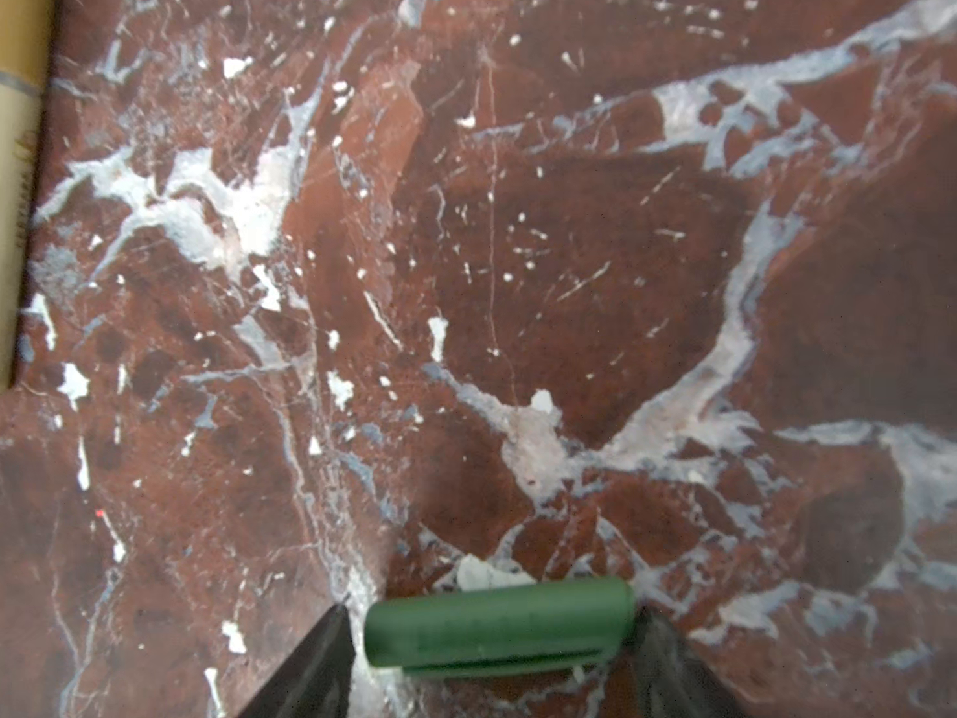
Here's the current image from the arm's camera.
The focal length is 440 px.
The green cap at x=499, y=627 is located 6 millimeters from the end effector's fingertips.
